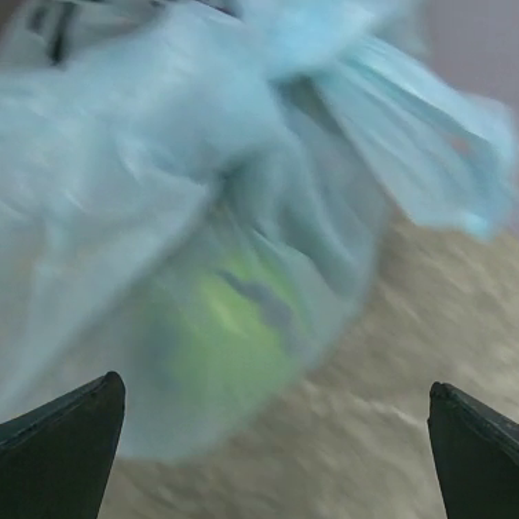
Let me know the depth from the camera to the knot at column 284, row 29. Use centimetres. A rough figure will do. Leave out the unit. 18
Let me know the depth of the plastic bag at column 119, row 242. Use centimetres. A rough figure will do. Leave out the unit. 18
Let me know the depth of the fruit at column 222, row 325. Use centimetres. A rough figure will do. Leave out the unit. 23
